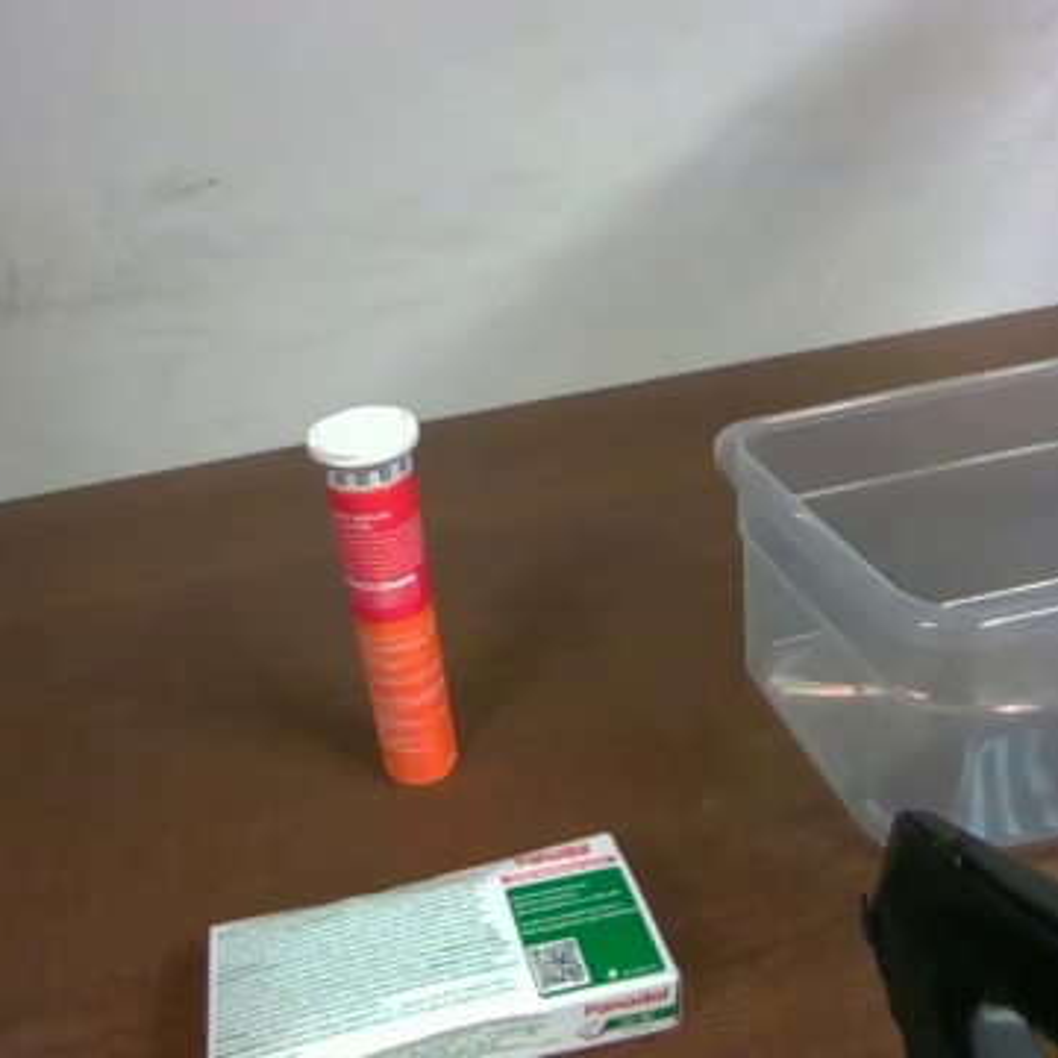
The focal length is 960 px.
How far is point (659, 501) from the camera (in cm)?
50.6
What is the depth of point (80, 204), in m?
0.554
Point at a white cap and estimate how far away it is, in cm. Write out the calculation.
Location: (365, 436)
Edges: (310, 446), (417, 428)
Size in the image = √((417 - 310)² + (446 - 428)²) = 109 px
Physical size ≈ 3.3 cm
Depth = focal length · physical size / size in the image = 960 · 3.3 / 109 = 29.1 cm
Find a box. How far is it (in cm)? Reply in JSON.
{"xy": [944, 689], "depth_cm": 24.5}
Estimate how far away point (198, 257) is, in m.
0.577
